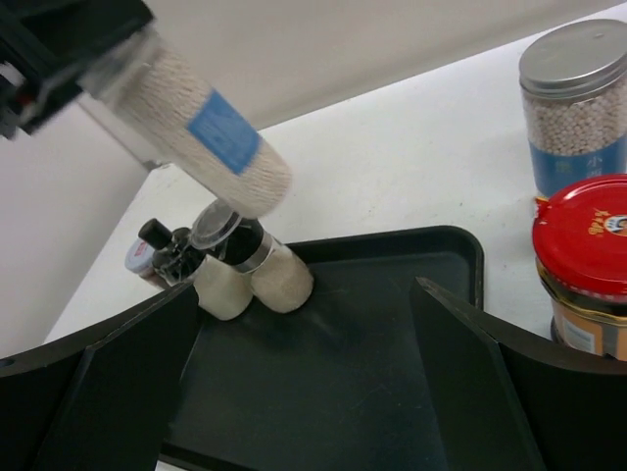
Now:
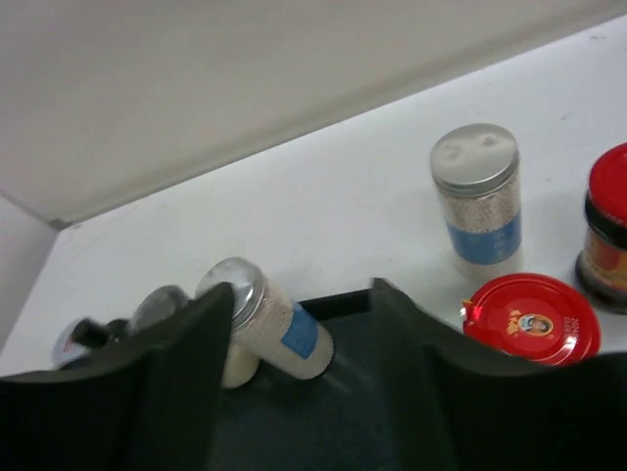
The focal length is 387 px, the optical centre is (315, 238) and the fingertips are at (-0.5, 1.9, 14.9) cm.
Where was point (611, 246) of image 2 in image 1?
out of view
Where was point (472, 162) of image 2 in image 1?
[571, 57]
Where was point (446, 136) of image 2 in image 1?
[541, 38]
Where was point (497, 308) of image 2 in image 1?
[578, 209]
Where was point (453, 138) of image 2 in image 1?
[550, 37]
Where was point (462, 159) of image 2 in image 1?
[559, 54]
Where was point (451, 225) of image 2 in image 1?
[536, 147]
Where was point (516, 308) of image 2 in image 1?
[604, 209]
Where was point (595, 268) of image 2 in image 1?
out of view
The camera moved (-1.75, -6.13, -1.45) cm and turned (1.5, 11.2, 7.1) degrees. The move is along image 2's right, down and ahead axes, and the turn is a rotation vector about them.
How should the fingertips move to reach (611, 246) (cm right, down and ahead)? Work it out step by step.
In image 1: out of view, so can't triangulate
Depth ≈ 24.3 cm
Right of the camera ≈ 18.9 cm
Down from the camera ≈ 0.5 cm
Offset = (right, down, depth) - fingertips = (18.9, 0.5, 24.3) - (-0.5, 1.9, 14.9) = (19.4, -1.4, 9.4) cm
Is that point where the fingertips would close? no
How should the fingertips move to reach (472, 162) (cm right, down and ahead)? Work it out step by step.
In image 1: (571, 57)
Lens distortion: small
Without the rotation = (571, 57) rotated by (-1.5, -11.2, -7.1) degrees = (451, 63)
Shift in y = 63 - 162 = -99 px
Pixels from centre = 63 - 238 = -175 px
Depth = (focal length × move down - pixels from centre × move ahead) / shift = (387 × (-6.13) - (-175) × (-1.45)) / (-99) = (-2372.31 - 253.75) / (-99) = -2626.06 / (-99) = 26.5 cm
Right of the camera = (x - centre x) × depth / focal length = (472 - 315) × 26.5 / 387 = 10.8 cm
Down from the camera = (y - centre y) × depth / focal length = (162 - 238) × 26.5 / 387 = -5.2 cm
Offset = (right, down, depth) - fingertips = (10.8, -5.2, 26.5) - (-0.5, 1.9, 14.9) = (11.3, -7.1, 11.6) cm
Is that point where the fingertips would close? no
